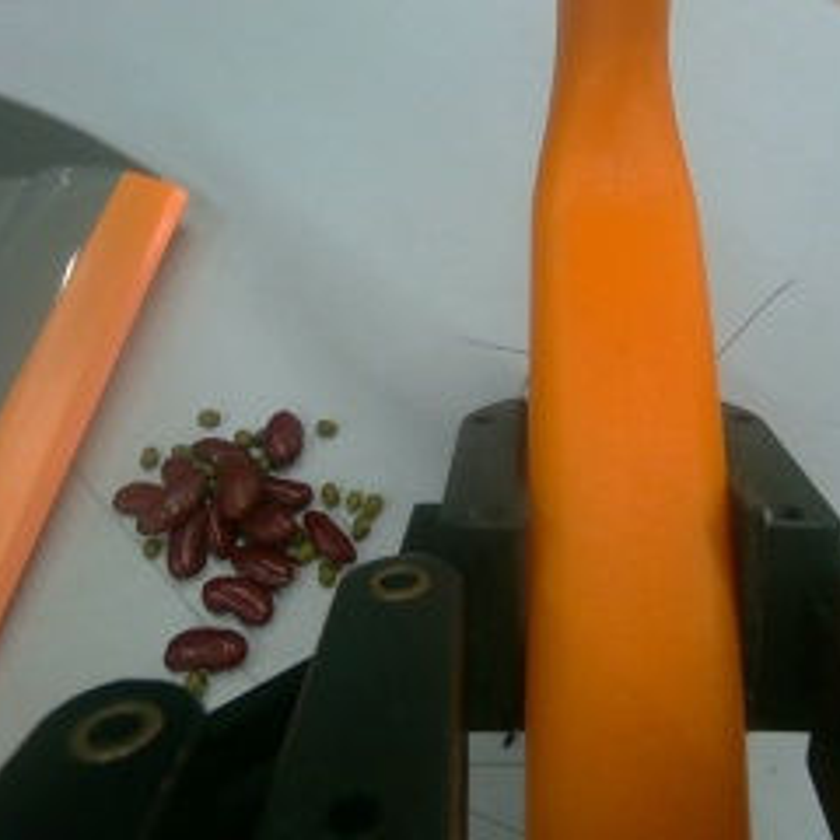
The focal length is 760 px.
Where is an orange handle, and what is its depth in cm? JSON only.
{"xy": [635, 715], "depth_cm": 7.5}
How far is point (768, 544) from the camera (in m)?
0.076
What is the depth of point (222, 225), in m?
0.217
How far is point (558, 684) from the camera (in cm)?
7.7
